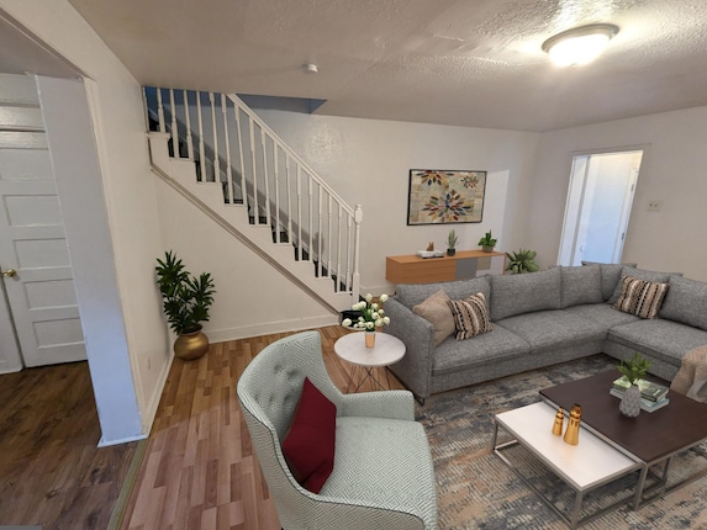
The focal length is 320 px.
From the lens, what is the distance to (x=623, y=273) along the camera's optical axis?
3379 mm

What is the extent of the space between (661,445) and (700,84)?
3065 mm

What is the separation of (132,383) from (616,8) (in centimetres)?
333

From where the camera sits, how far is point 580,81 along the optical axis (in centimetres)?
275

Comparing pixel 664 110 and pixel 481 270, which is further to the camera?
pixel 481 270

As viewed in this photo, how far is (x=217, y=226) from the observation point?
3.08 metres

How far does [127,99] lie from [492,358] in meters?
3.30

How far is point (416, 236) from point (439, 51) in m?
3.04

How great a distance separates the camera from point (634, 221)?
4.18 m

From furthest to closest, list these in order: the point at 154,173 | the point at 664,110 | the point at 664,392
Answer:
the point at 664,110 > the point at 154,173 > the point at 664,392

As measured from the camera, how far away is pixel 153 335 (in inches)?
95.4

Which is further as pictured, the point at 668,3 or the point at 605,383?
the point at 605,383

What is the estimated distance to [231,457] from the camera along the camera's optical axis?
6.19ft

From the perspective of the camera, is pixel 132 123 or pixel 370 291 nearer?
pixel 132 123

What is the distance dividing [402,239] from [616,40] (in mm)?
3146

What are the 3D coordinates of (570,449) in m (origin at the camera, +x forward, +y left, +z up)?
(1.67, -1.10, -0.93)

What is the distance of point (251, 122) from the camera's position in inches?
120

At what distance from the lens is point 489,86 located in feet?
9.28

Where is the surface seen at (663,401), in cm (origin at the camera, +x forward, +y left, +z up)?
(191, -177, -78)

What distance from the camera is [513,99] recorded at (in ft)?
10.6

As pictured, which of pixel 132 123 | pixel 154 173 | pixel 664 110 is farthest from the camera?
pixel 664 110

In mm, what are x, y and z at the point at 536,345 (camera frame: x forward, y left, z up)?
(2592, -1441, -640)

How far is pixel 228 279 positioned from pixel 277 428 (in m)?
2.18
